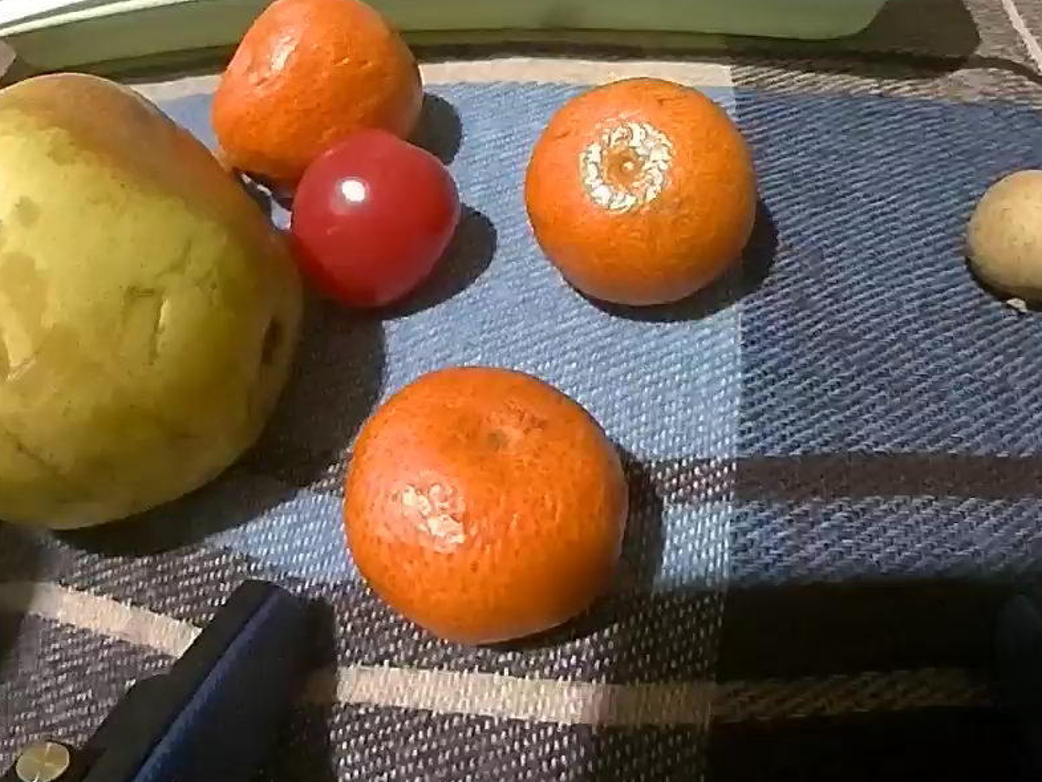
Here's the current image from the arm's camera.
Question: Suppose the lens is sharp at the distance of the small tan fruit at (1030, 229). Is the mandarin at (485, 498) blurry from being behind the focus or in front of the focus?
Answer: In front of the focus.

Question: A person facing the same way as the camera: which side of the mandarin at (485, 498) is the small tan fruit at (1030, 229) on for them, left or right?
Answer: Right.

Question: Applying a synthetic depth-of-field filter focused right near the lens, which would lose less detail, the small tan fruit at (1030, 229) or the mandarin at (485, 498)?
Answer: The mandarin.

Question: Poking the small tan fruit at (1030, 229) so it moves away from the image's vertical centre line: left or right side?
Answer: Left.

